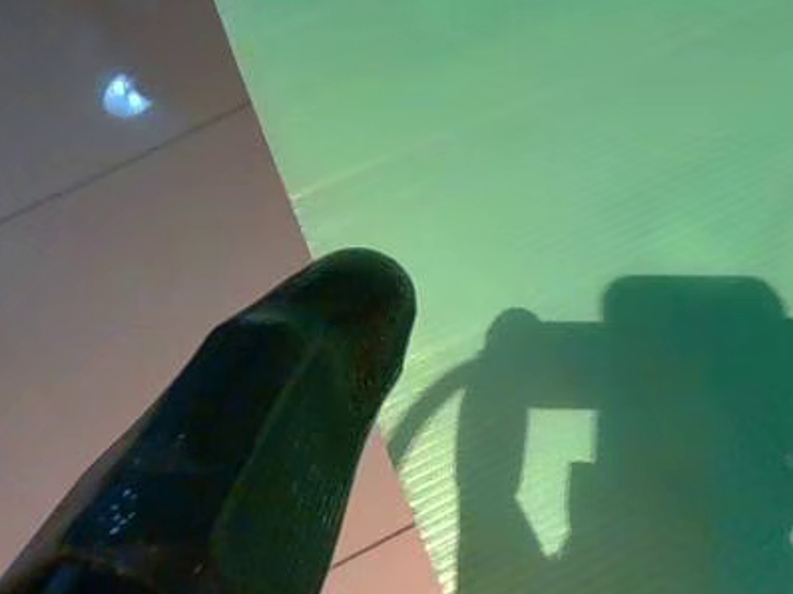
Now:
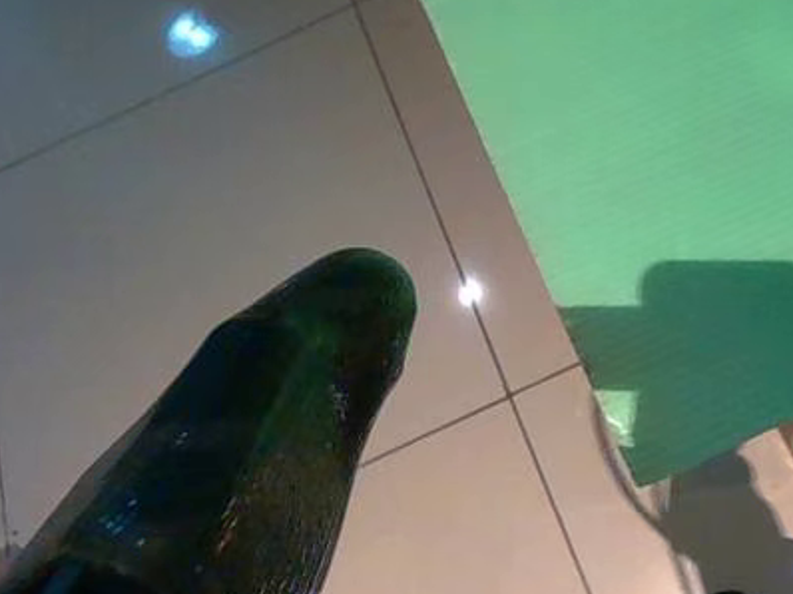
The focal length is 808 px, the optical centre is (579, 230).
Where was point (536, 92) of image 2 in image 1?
hidden
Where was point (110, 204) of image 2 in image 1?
[18, 306]
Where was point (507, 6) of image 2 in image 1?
[387, 195]
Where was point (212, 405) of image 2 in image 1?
on the gripper
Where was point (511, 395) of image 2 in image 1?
hidden
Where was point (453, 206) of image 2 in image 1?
hidden
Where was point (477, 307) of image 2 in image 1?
hidden
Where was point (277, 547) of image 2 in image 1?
on the gripper
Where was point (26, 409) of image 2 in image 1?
out of view
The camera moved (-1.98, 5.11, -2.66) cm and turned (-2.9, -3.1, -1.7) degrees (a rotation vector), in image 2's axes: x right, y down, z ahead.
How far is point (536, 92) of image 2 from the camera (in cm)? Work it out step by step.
In image 1: hidden, so can't triangulate
Depth by eye ~ 25.7 cm
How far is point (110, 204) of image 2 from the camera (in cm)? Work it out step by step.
In image 1: (18, 306)
Lens distortion: too large to triangulate
Depth by eye ~ 93.1 cm
